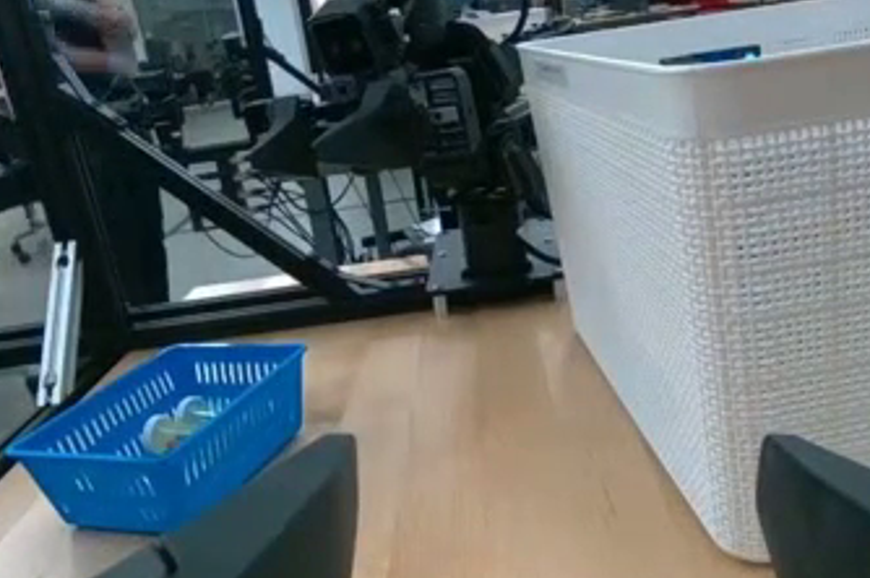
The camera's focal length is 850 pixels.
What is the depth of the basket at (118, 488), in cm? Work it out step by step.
True size ≈ 16.8 cm
Opposite edges: (55, 509), (303, 355)
Size in the image = √((303 - 55)² + (509 - 355)²) = 292 px
Depth = focal length · true size / size in the image = 850 · 16.8 / 292 = 48.9 cm
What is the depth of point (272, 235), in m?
0.75
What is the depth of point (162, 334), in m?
0.78
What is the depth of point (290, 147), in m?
0.60
